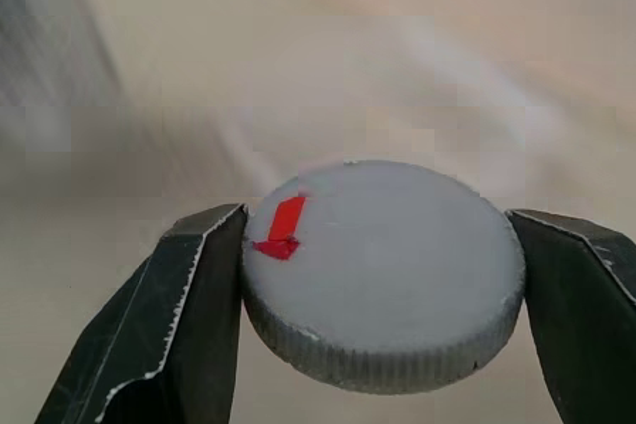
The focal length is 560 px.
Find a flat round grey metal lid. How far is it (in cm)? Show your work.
Position in the image: (384, 271)
Endpoints: (243, 277), (524, 277)
Size in the image = 524 − 243 = 281 px
Real size ≈ 4.5 cm
Distance = focal length × real size / size in the image = 560 × 4.5 / 281 = 9.0 cm
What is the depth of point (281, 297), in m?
0.09
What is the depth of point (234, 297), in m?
0.09
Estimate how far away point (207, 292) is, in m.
0.07
